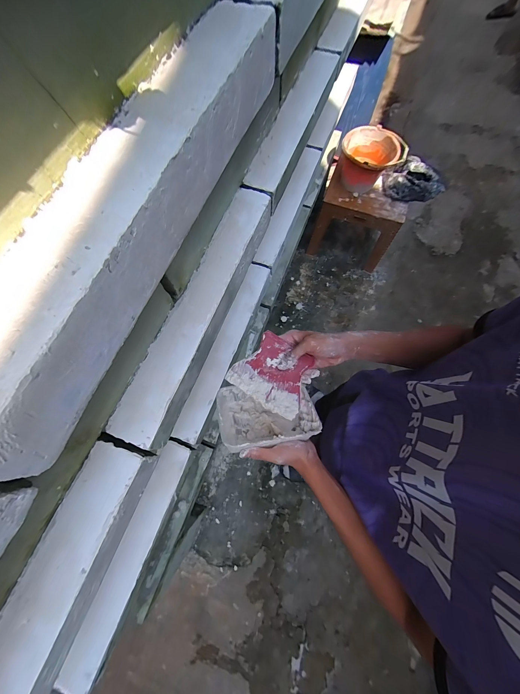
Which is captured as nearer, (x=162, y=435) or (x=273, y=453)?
(x=273, y=453)

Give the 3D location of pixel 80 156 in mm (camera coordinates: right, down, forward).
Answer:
(-174, -185, 242)

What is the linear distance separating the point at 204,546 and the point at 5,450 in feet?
4.681

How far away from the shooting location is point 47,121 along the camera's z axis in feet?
0.688

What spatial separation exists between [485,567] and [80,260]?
0.426m

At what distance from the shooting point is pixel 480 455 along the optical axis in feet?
0.763

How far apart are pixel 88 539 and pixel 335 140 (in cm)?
188.9

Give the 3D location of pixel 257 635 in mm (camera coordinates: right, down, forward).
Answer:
(-10, 1343, 1164)

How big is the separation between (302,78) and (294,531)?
1797 mm

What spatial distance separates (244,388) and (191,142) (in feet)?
1.024

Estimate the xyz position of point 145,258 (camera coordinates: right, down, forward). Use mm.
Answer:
(-116, -90, 254)

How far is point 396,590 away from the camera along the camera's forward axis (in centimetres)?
33.0

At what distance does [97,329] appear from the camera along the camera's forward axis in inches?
8.78

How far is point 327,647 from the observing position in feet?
3.728

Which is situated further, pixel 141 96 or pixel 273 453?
pixel 273 453

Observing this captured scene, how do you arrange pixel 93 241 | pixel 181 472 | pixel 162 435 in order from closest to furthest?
pixel 93 241 < pixel 162 435 < pixel 181 472

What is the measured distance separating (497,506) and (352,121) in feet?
7.562

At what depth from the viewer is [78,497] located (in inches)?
15.70

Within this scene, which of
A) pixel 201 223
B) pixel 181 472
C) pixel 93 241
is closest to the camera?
pixel 93 241

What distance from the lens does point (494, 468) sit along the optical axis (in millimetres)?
216

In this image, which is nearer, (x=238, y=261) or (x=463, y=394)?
(x=463, y=394)

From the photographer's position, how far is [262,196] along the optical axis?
59.4cm

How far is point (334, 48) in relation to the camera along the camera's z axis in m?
0.747
